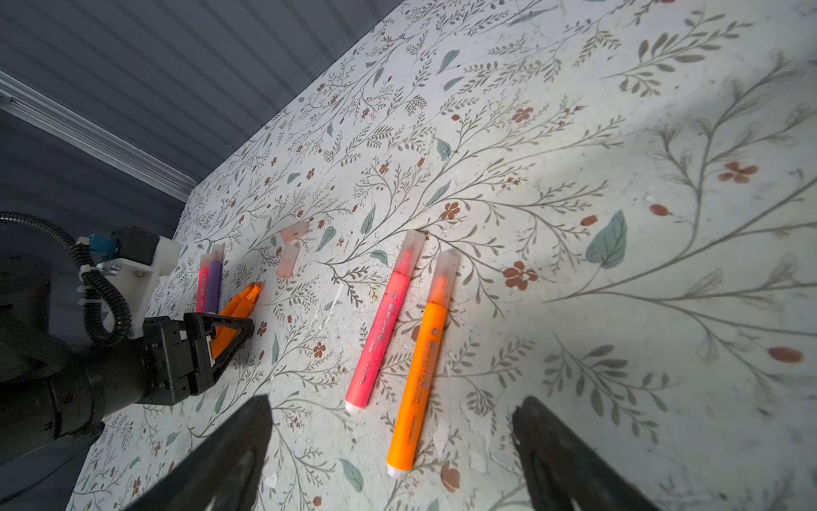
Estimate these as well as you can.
If the pale pink translucent pen cap at pixel <296, 229> should be pushed toward the orange pen at pixel <427, 350>, do the fingers go on its right or left side in the camera image? -> left
Starting at the camera, which would the arm touch after the shorter straight move, the pale pink translucent pen cap at pixel <296, 229> or the orange pen at pixel <427, 350>? -> the orange pen
With two side-by-side cameras at this spot, which would have the smaller pixel offset between views: the pale pink translucent pen cap at pixel <296, 229> or the orange pen at pixel <427, 350>? -> the pale pink translucent pen cap
To line the orange pen at pixel <427, 350> up vertically with the pale pink translucent pen cap at pixel <296, 229> in the picture, must the orange pen at pixel <427, 350> slide to the right? -> no
